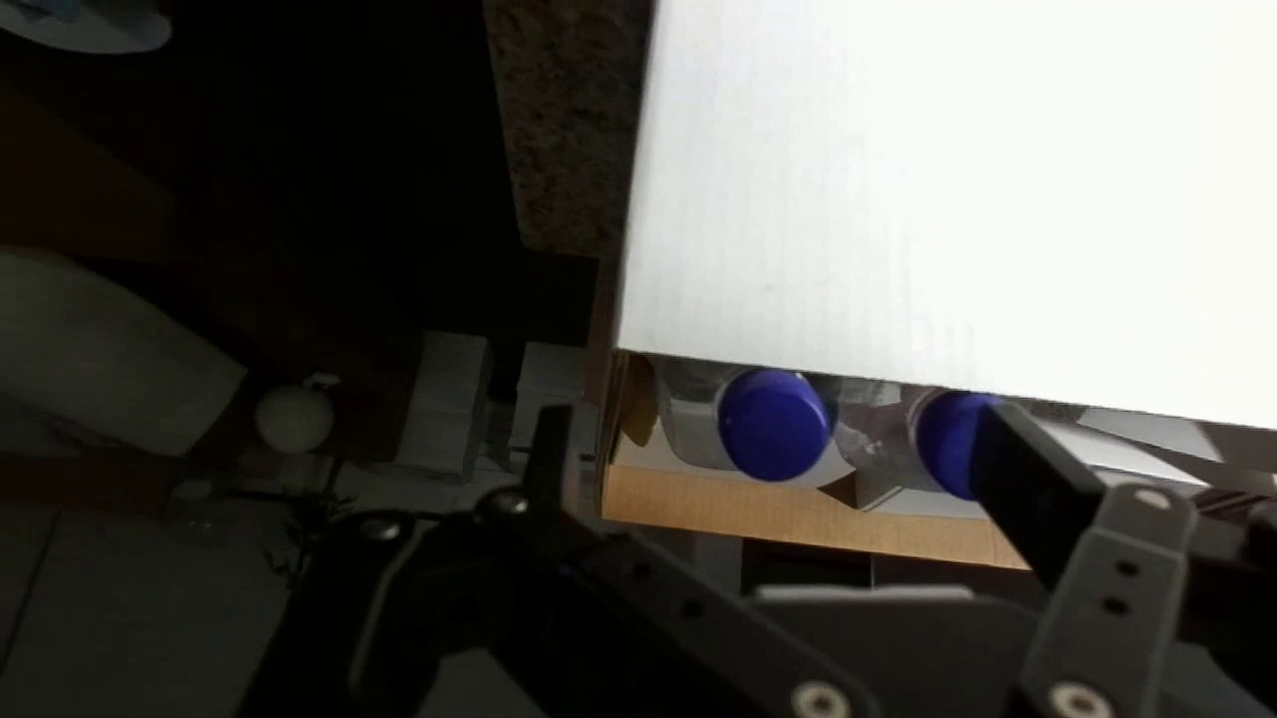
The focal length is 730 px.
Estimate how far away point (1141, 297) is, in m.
0.232
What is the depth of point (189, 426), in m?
2.555
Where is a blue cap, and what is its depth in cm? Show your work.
Pixel: (773, 417)
Edge pixels: (747, 373), (798, 475)
Apparent size = √((798 − 747)² + (475 − 373)²) = 114 px
Real size ≈ 3.2 cm
Depth = focal length × real size / apparent size = 730 × 3.2 / 114 = 20.5 cm
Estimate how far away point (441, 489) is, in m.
3.554
